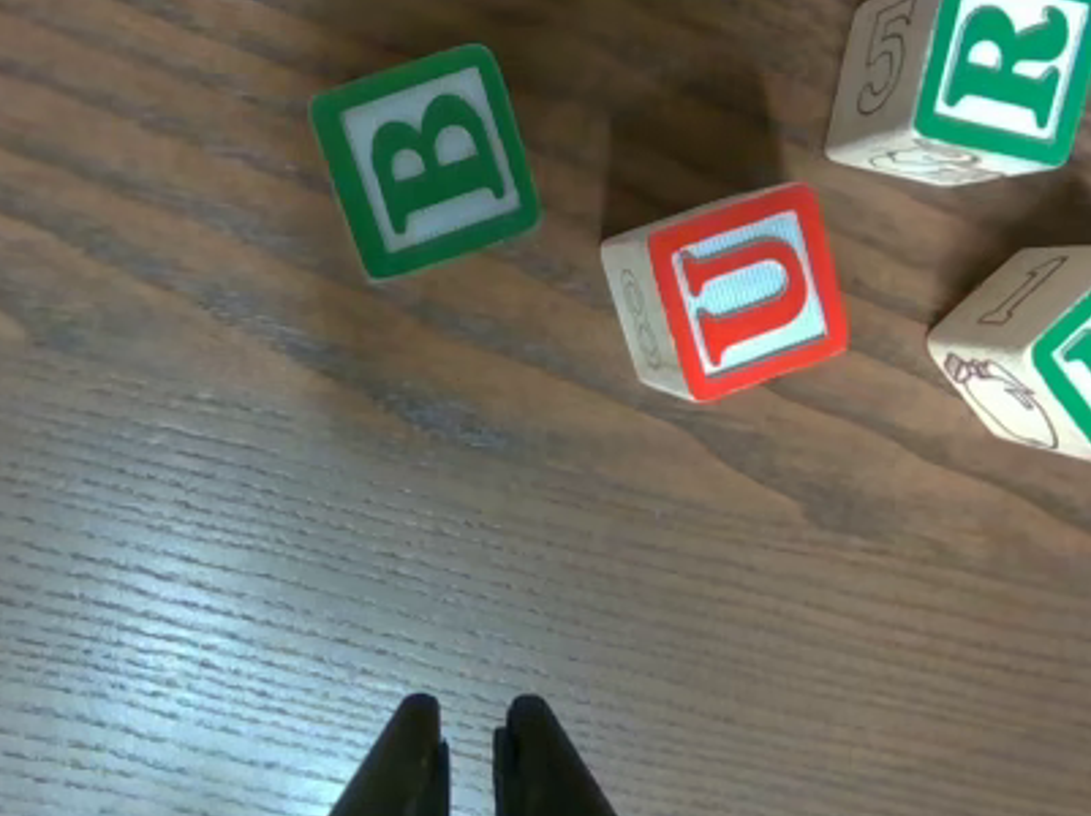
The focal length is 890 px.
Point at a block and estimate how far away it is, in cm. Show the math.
Pixel: (978, 36)
Opposite edges: (850, 44), (1085, 100)
Size in pixels = √((1085 - 850)² + (100 - 44)²) = 242 px
Physical size ≈ 4.1 cm
Depth = focal length × physical size / size in pixels = 890 × 4.1 / 242 = 15.1 cm
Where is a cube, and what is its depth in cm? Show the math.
Pixel: (722, 270)
Opposite edges: (702, 210), (757, 381)
Size in pixels = √((757 - 702)² + (381 - 210)²) = 180 px
Physical size ≈ 3.0 cm
Depth = focal length × physical size / size in pixels = 890 × 3.0 / 180 = 14.8 cm
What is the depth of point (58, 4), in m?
0.16
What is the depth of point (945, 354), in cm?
17.9
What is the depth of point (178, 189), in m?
0.16
